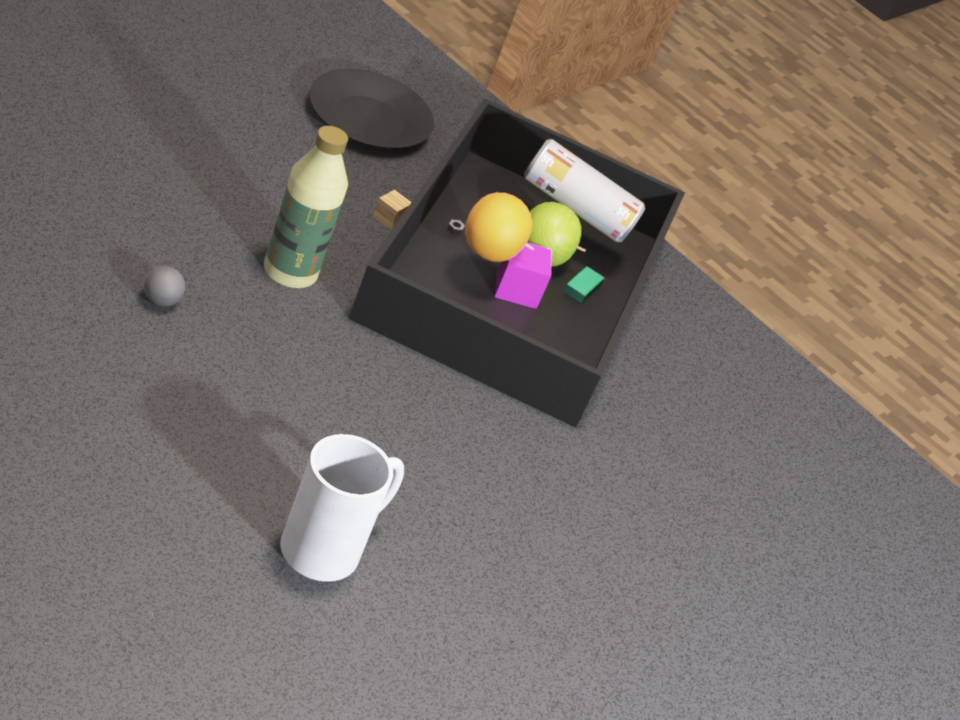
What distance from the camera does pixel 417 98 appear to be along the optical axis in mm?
2123

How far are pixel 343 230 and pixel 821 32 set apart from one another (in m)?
2.695

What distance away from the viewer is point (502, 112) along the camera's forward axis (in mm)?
2058

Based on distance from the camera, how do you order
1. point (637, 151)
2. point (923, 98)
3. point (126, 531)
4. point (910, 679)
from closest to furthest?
point (126, 531) → point (910, 679) → point (637, 151) → point (923, 98)

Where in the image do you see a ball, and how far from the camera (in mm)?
(164, 286), 1718 mm

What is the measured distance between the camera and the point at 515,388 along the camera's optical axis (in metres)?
1.800

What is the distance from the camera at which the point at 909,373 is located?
340.3 centimetres

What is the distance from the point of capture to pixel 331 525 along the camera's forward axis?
1.504m

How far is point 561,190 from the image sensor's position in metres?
1.953

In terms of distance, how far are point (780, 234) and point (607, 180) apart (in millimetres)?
1725

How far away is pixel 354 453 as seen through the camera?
154.3 centimetres

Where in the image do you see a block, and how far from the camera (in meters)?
[584, 284], 1.959 meters

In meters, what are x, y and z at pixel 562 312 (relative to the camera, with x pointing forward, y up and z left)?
(1.932, 0.052, -0.091)

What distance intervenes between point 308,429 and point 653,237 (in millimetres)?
588

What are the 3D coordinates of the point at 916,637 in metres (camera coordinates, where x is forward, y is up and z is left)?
(1.735, -0.273, -0.430)

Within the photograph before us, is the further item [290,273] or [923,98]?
[923,98]

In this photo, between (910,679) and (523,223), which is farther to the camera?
(523,223)

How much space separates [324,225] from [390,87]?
40.3 centimetres

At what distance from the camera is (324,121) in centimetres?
206.1
